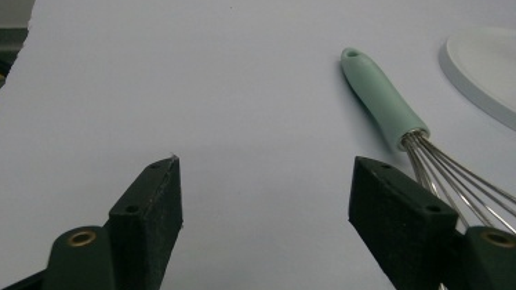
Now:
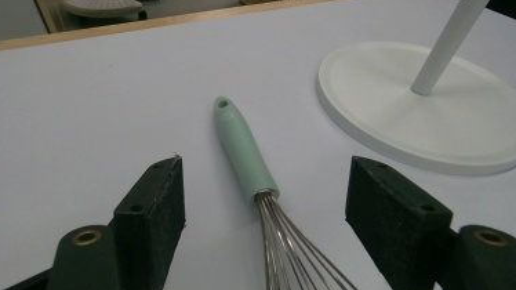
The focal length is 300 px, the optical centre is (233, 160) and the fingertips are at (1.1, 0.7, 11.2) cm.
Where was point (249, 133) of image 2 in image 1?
[386, 80]
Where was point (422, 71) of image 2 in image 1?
out of view
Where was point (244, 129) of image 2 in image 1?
[381, 76]
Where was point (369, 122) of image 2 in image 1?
[506, 98]
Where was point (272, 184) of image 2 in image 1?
[421, 124]
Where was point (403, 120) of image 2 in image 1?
out of view
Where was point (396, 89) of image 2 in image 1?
out of view
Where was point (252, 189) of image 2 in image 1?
[398, 130]
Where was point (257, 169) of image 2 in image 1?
[401, 111]
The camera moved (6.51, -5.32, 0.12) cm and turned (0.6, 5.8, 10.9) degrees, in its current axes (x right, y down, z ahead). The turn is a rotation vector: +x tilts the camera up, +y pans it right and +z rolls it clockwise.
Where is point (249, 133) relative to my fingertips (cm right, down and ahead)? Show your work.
Match in image 1: (386, 80)
Lens distortion: small
Corrected for the turn = (386, 80) rotated by (-0.6, -5.8, -10.9) degrees = (333, 63)
Parallax in x = 333 − 249 = 84 px
Pixels from centre = 333 − 233 = 100 px
Depth = (focal length × move right − pixels from centre × move ahead) / parallax = (300 × 6.51 − 100 × 0.12) / 84 = (1953 − 12) / 84 = 1941 / 84 = 23.1 cm
Right of the camera = (x − centre x) × depth / focal length = (249 − 233) × 23.1 / 300 = 1.2 cm
Down from the camera = (y − centre y) × depth / focal length = (133 − 160) × 23.1 / 300 = -2.1 cm
From the fingertips = (right, down, depth) − fingertips = (1.2, -2.1, 23.1) − (1.1, 0.7, 11.2) = (0.1, -2.8, 11.9) cm
Between the fingers? no
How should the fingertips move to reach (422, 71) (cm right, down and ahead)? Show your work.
Match in image 1: out of view, so can't triangulate
Depth ≈ 28.8 cm
Right of the camera ≈ 18.4 cm
Down from the camera ≈ -8.7 cm
From the fingertips = (right, down, depth) − fingertips = (18.4, -8.7, 28.8) − (1.1, 0.7, 11.2) = (17.3, -9.4, 17.6) cm
Between the fingers? no
